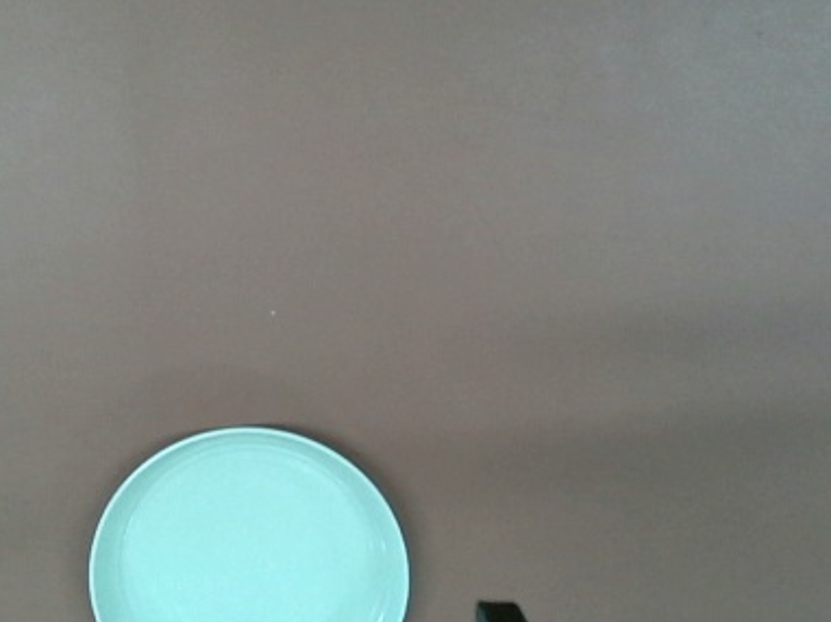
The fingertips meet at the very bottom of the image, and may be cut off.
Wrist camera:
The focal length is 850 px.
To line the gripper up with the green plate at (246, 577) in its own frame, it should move 0.6in to the left and 6.0in down.
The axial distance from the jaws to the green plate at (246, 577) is 14.3in.
